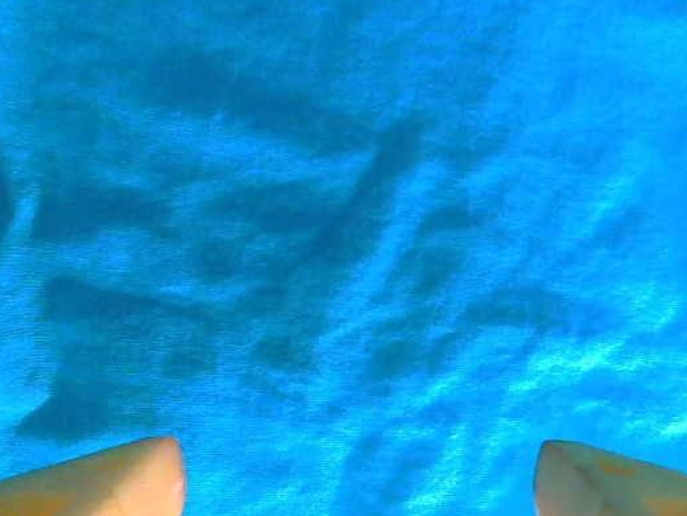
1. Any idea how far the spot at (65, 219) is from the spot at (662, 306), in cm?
13.2 centimeters
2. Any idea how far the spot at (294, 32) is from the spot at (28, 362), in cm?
8.0 centimeters
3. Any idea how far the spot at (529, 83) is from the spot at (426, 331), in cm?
5.6 centimeters
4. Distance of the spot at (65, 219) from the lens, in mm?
94 millimeters
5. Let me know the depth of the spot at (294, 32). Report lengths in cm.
9.5 centimeters
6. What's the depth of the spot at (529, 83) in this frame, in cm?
10.5 centimeters
